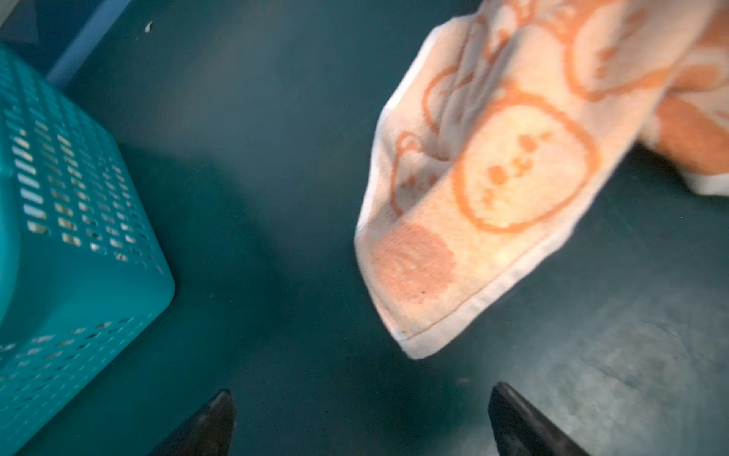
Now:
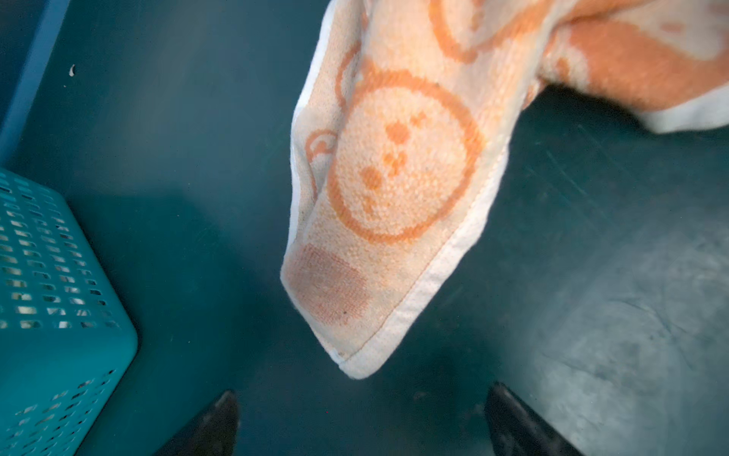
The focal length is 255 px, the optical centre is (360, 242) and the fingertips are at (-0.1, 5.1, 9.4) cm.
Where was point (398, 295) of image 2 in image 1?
[480, 283]
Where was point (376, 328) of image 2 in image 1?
[448, 312]
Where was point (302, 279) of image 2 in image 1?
[393, 255]
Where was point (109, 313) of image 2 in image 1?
[154, 258]
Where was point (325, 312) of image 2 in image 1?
[402, 289]
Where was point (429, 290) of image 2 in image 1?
[507, 285]
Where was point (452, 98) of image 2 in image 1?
[576, 126]
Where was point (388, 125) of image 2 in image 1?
[520, 135]
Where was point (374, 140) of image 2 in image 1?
[506, 145]
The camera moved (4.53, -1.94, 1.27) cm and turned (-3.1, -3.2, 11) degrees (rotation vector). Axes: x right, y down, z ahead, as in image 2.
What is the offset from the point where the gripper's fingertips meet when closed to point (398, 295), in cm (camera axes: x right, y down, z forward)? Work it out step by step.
Same point in image 1: (480, 283)
Lens distortion: small
With the camera's turn undone = (480, 283) rotated by (3.1, 3.2, -11) degrees = (502, 244)
Shift in x = 502 - 398 = 104 px
Pixels from centre = 502 - 360 = 142 px
Depth = (focal length × move right - pixels from centre × move ahead) / shift = (255 × 4.53 - 142 × 1.27) / 104 = (1155.15 - 180.34) / 104 = 974.81 / 104 = 9.4 cm
Right of the camera ≈ 1.4 cm
Down from the camera ≈ 1.8 cm
Offset = (right, down, depth) - fingertips = (1.4, 1.8, 9.4) - (-0.1, 5.1, 9.4) = (1.5, -3.3, 0.0) cm
If I closed now, would that point be between the fingertips? no
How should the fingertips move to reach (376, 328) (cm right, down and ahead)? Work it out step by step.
Same point in image 1: (448, 312)
Lens distortion: small
With the camera's turn undone = (448, 312) rotated by (3.1, 3.2, -11) degrees = (474, 279)
Shift in x = 474 - 376 = 98 px
Pixels from centre = 474 - 360 = 114 px
Depth = (focal length × move right - pixels from centre × move ahead) / shift = (255 × 4.53 - 114 × 1.27) / 98 = (1155.15 - 144.78) / 98 = 1010.37 / 98 = 10.3 cm
Right of the camera ≈ 0.6 cm
Down from the camera ≈ 3.3 cm
Offset = (right, down, depth) - fingertips = (0.6, 3.3, 10.3) - (-0.1, 5.1, 9.4) = (0.7, -1.8, 0.9) cm
If I closed now, would that point be between the fingertips? no
